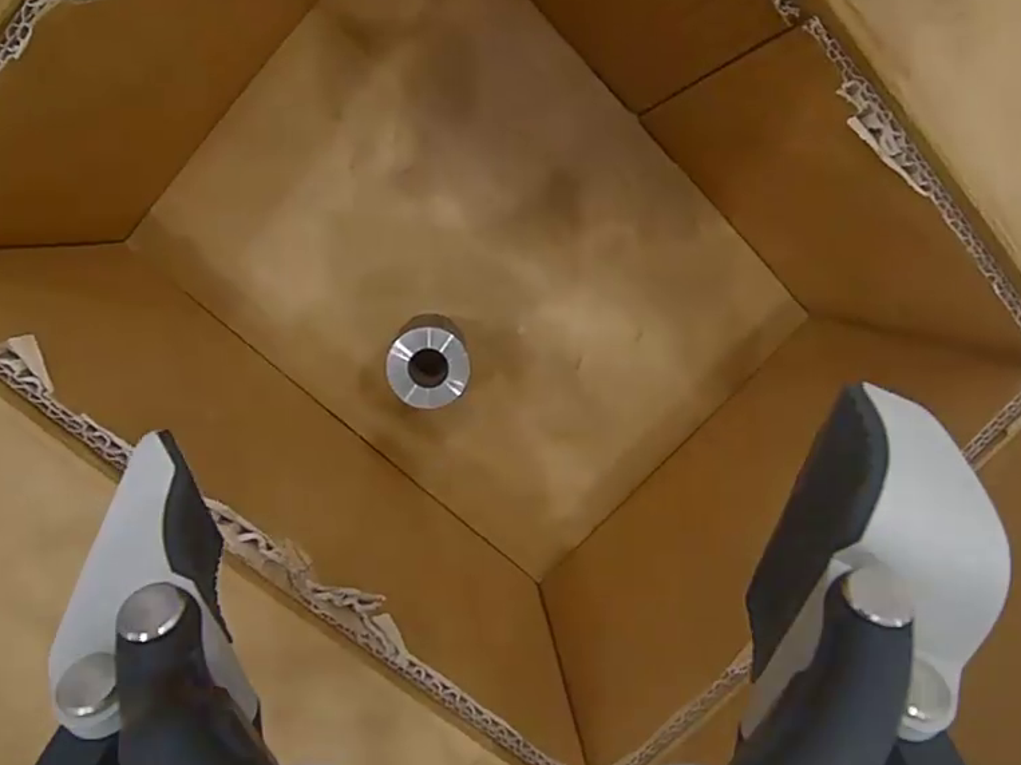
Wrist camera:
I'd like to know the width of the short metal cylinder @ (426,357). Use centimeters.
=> Something like 3.8 centimetres.
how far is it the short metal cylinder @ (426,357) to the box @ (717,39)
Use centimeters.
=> 17.8 centimetres
